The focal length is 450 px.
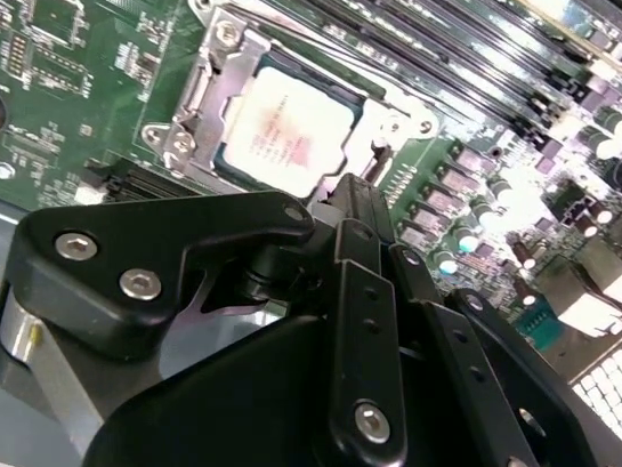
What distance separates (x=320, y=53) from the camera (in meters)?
0.163

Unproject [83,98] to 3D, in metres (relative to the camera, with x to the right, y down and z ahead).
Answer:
(-0.089, -0.053, 0.179)

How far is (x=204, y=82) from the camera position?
16.8 cm

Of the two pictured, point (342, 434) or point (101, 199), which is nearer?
point (342, 434)

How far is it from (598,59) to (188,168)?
6.13 inches

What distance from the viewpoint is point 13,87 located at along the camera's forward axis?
178 millimetres

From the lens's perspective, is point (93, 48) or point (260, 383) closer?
point (260, 383)

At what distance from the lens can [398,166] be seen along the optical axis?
7.43 inches

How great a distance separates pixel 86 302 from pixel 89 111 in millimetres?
140

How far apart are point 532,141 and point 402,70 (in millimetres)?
56

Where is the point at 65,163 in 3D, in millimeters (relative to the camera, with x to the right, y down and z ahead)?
(-105, -30, 195)

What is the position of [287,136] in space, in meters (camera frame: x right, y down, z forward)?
(-0.009, -0.038, 0.175)

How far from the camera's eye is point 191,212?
0.095 metres

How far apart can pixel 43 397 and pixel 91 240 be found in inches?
1.15

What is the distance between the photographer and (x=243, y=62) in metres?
0.162

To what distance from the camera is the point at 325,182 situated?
186 millimetres

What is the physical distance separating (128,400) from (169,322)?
0.014 meters

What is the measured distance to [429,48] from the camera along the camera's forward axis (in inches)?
6.36

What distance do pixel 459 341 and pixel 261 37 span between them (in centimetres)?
12.2

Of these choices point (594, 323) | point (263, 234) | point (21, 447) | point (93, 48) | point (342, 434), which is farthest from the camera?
point (594, 323)

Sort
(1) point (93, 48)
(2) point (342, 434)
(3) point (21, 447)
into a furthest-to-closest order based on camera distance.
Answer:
(1) point (93, 48)
(3) point (21, 447)
(2) point (342, 434)

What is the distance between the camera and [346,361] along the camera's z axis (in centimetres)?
7.2

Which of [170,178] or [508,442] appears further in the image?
[170,178]
